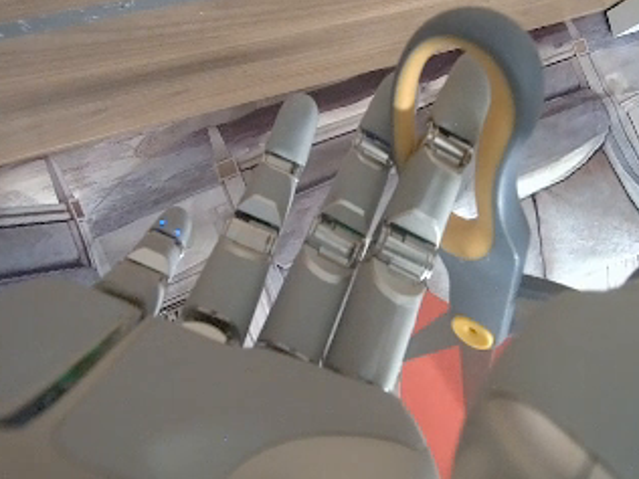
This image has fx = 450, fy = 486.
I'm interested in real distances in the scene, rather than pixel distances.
Question: Checking: how far is pixel <81, 27> from pixel <85, 197>?
Answer: 0.282 m

Question: What's the camera depth reading for pixel <81, 27>?
Answer: 0.317 m

Question: Estimate, in the real 3D scene, the distance from pixel <205, 184> to pixel <247, 263>.
Answer: 0.487 m

Question: How far is pixel <205, 184> from me, looking through this camera?
Answer: 0.582 m

Question: What's the extra depth of pixel <237, 140> beyond pixel <251, 59>?
Answer: 0.129 m

